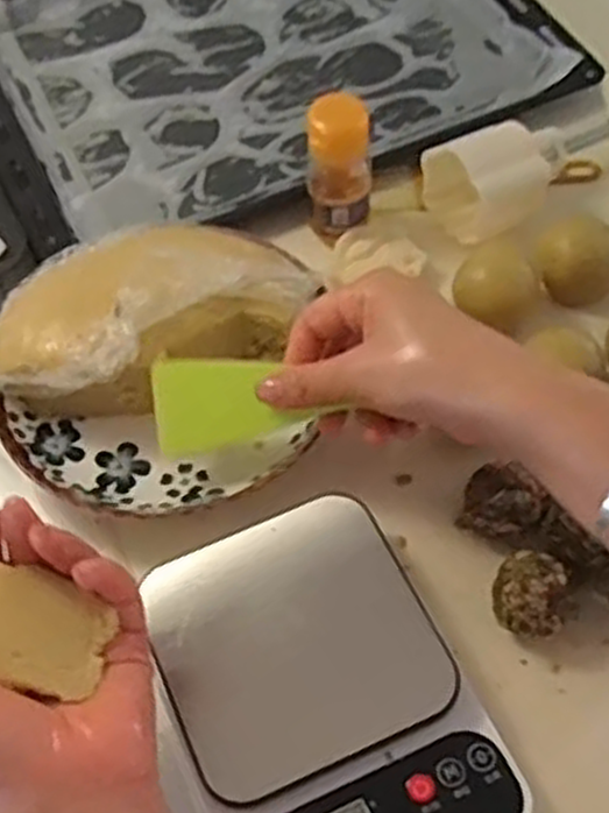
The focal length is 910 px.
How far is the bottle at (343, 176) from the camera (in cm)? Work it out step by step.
Edge pixels: (333, 92), (336, 240)
Actual span ≈ 8.9 cm
Apparent span = sqrt((336 - 333)^2 + (240 - 92)^2) = 148 px
Depth = focal length * actual span / apparent span = 910 * 8.9 / 148 = 54.7 cm
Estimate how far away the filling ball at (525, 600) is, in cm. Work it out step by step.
Edge pixels: (530, 550), (530, 639)
Actual span ≈ 4.3 cm
Apparent span = 639 - 550 = 89 px
Depth = focal length * actual span / apparent span = 910 * 4.3 / 89 = 44.0 cm
